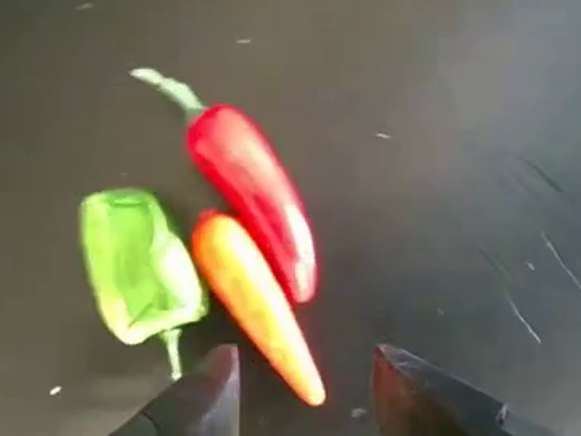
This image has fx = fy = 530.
In the direction the gripper is pointing, how far off is the red chilli at column 255, row 199? No need to be exact.

3 cm

What's the range from the camera to the orange chilli at column 257, row 306? No need to be exact.

13 cm

Vertical offset of the red chilli at column 255, row 199 w.r.t. gripper axis, gripper frame. No need to be exact.

3 cm up

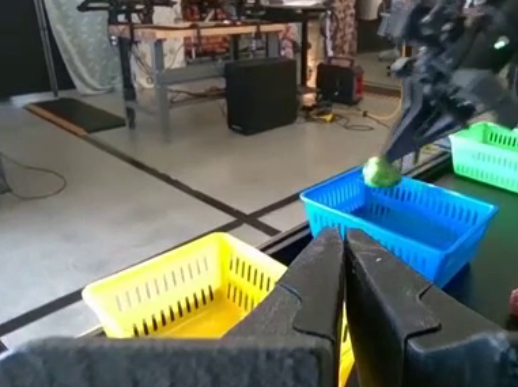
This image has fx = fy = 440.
In the direction the gripper is pointing, how far off is the blue basket at column 413, row 220? No need to be exact.

32 cm

What's the range from the camera to the yellow basket at column 181, row 283? No need to be exact.

33 cm

Vertical offset of the yellow basket at column 181, row 283 w.r.t. gripper axis, gripper frame. No need to be exact.

13 cm down

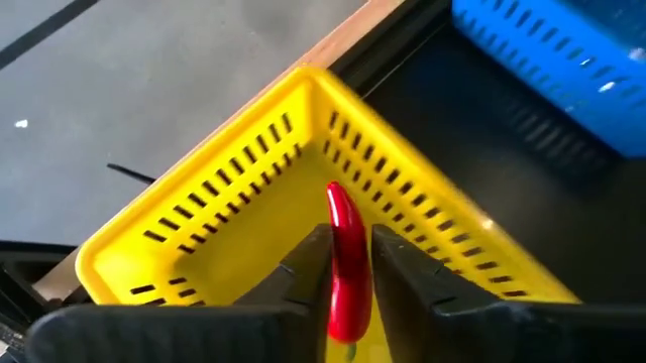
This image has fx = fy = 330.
What's the range from the camera to the red chilli at column 346, row 256? No need to be exact.

10 cm

